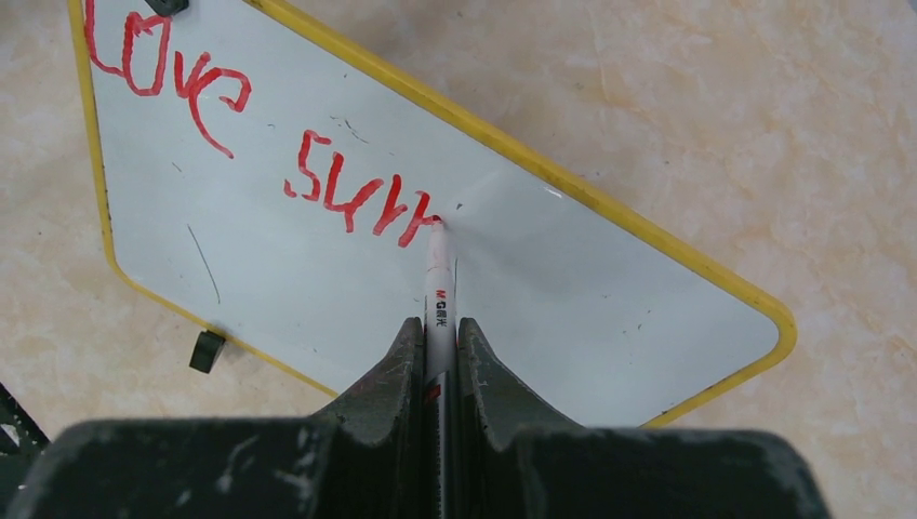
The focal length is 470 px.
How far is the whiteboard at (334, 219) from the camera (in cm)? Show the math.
Actual size ≈ 30.6 cm
Edge pixels: (80, 68), (670, 418)
Size in pixels = √((670 − 80)² + (418 − 68)²) = 686 px
Distance from the camera = focal length × actual size / size in pixels = 470 × 30.6 / 686 = 21.0 cm
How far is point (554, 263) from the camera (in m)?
0.19
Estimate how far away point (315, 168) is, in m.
0.19
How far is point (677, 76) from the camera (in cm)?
35.2
